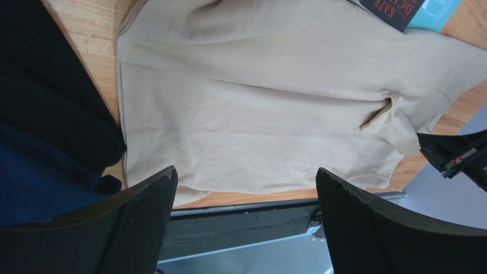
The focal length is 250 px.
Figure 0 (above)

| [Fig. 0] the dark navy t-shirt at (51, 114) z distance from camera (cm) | 20.3 |
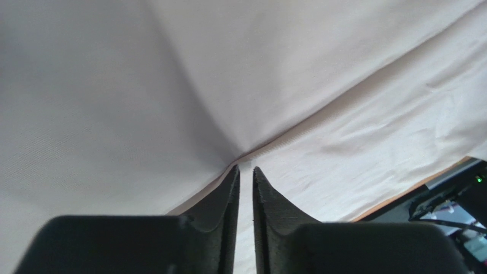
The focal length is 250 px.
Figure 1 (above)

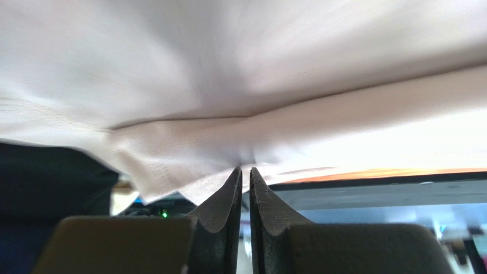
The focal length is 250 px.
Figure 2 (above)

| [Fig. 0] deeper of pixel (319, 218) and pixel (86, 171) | pixel (319, 218) |
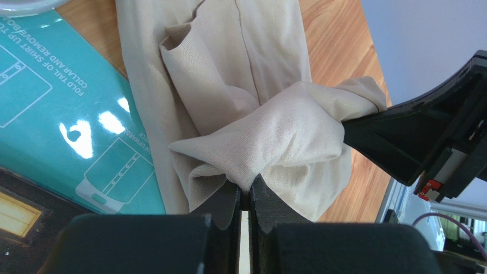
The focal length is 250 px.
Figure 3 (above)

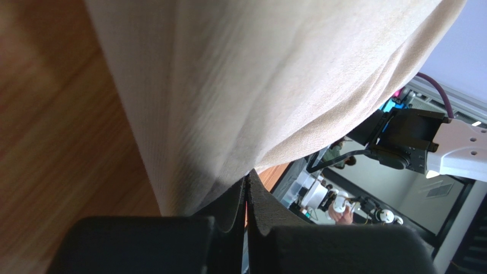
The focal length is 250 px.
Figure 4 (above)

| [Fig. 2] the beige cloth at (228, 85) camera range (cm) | 11.3 |
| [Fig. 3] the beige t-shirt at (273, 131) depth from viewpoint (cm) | 13.1 |
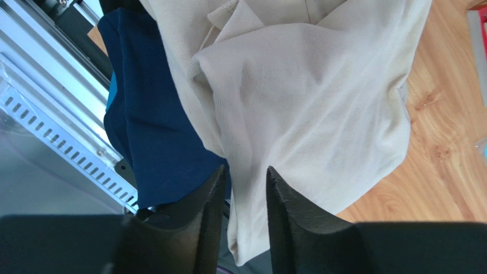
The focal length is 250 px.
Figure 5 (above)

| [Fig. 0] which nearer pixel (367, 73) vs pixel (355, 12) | pixel (355, 12) |
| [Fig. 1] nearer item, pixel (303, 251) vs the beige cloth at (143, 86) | pixel (303, 251) |
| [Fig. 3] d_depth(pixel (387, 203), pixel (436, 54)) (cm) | 9.2 |
